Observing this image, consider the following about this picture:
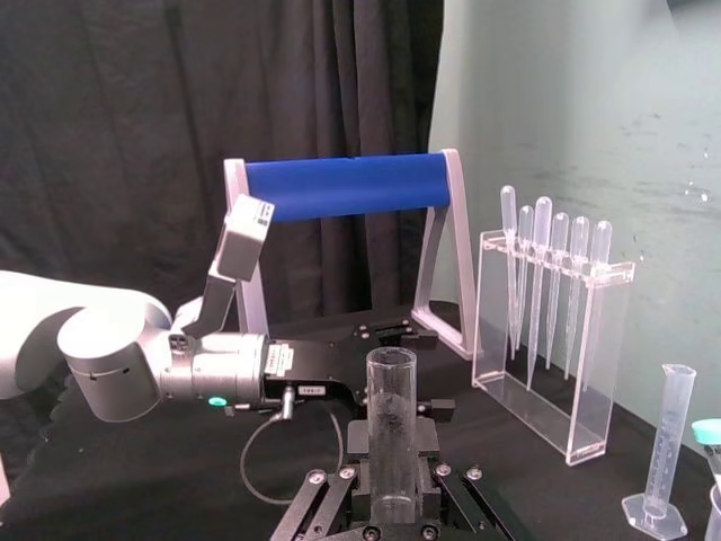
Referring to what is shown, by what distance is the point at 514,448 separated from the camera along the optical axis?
429 mm

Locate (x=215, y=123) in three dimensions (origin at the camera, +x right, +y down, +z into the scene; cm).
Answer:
(-34.3, -35.6, 101.8)

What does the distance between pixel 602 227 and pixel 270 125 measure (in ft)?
2.849

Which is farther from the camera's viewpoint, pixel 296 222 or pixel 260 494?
pixel 296 222

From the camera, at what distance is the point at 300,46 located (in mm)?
961

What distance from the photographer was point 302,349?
359 mm

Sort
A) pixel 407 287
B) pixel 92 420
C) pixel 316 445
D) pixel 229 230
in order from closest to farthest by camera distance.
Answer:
pixel 229 230, pixel 316 445, pixel 92 420, pixel 407 287

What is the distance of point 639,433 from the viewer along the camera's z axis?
17.45 inches

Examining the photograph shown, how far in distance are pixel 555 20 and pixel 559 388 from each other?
0.702 m

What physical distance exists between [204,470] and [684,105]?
778 mm

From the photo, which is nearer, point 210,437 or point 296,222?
point 210,437

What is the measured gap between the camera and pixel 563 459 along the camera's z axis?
1.349 ft

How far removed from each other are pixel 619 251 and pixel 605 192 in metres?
0.108

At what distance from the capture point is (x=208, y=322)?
0.315 m

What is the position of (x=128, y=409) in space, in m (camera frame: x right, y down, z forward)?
(-0.175, 0.098, 0.328)

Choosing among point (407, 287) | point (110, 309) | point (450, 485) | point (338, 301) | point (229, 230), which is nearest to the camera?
point (450, 485)

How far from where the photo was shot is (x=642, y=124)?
696 millimetres

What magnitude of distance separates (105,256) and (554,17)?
1.072 m

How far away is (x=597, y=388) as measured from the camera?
15.39 inches

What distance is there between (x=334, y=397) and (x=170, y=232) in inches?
33.36

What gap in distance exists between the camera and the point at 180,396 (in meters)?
0.336

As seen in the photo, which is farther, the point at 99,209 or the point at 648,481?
the point at 99,209

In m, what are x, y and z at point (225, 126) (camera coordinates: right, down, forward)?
(-0.323, -0.351, 1.029)
